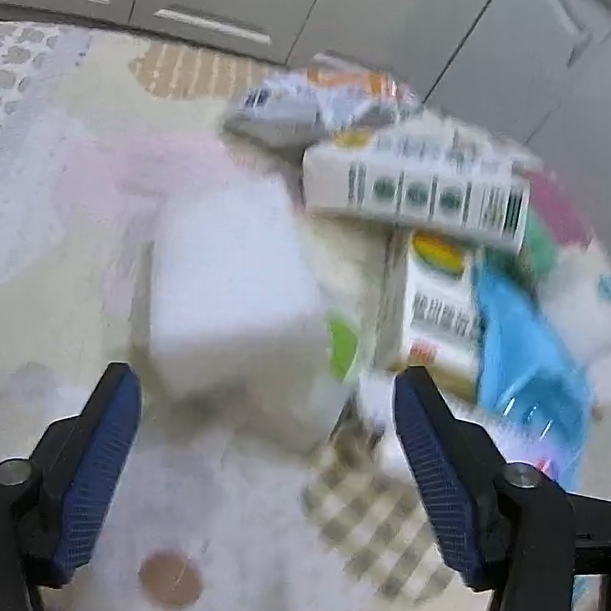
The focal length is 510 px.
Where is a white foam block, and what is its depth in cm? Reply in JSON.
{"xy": [238, 312], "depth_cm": 16.0}
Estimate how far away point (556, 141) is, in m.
0.982
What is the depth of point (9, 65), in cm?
27.5
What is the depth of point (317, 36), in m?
1.329
